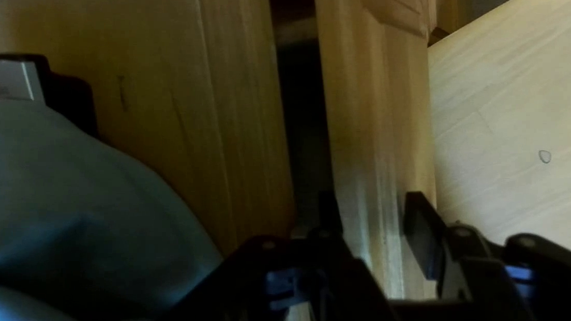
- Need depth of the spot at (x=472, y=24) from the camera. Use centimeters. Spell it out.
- Thirty-eight centimetres.
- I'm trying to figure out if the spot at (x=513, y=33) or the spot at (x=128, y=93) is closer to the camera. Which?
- The spot at (x=128, y=93).
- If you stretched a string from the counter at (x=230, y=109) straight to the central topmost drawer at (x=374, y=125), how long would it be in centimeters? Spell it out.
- Six centimetres.
